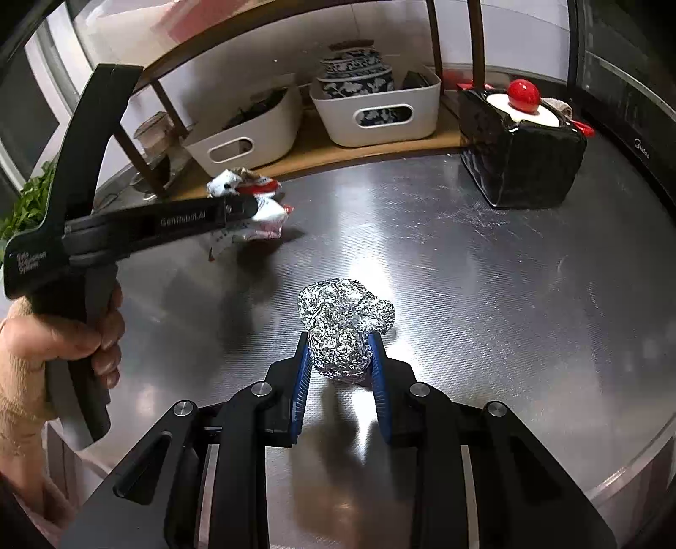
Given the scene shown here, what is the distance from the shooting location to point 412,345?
0.149 metres

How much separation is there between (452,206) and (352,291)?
0.413 feet

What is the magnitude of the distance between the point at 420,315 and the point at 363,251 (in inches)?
2.61

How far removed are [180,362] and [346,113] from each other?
27.7cm

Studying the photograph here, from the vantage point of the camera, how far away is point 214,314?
195 mm

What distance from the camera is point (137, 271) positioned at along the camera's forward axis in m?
0.261

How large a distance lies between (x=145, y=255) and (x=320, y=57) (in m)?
0.410

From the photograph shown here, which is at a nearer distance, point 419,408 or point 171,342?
point 419,408

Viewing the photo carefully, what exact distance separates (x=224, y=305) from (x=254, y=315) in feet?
0.105

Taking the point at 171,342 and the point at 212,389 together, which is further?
the point at 171,342

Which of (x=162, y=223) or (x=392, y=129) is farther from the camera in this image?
(x=392, y=129)

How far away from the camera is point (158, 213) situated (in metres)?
0.091

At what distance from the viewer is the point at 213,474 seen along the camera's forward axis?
4.49 inches

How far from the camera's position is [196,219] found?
0.361 ft

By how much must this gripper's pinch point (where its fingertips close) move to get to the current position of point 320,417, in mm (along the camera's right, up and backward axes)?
(-11, -46, -8)

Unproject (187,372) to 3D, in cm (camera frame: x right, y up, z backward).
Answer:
(-11.8, -7.5, -17.1)

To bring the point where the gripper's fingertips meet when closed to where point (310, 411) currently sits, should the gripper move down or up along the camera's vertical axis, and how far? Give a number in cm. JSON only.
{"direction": "down", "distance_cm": 4.4}

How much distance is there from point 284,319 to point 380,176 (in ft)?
0.531

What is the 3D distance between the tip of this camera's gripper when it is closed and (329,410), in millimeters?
43

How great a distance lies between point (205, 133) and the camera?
0.986ft

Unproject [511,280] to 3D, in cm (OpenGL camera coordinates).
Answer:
(12.3, -0.2, -15.2)

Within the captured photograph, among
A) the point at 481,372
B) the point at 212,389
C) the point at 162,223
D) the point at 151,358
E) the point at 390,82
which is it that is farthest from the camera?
the point at 390,82

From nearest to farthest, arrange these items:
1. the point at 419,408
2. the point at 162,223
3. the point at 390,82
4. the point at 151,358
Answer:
the point at 419,408 < the point at 162,223 < the point at 151,358 < the point at 390,82

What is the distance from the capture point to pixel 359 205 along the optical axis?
0.729 feet

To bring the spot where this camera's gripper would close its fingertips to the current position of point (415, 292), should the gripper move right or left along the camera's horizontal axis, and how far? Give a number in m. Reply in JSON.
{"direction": "right", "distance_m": 0.051}

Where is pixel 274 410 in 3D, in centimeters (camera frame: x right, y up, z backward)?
(-1.9, -4.0, -6.9)

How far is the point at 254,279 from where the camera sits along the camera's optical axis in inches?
8.05
